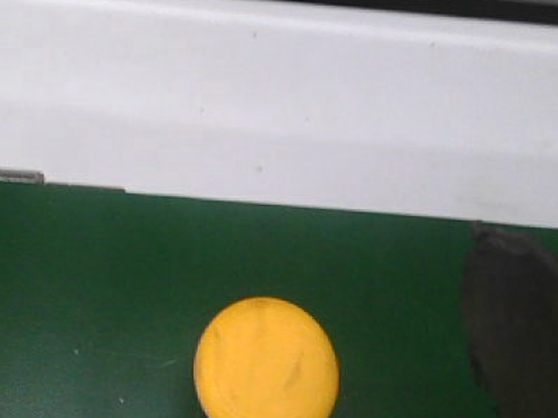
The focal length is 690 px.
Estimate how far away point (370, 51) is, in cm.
41.2
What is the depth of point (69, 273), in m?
0.263
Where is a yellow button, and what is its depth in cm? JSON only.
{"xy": [267, 362], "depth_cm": 19.7}
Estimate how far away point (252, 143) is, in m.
0.374
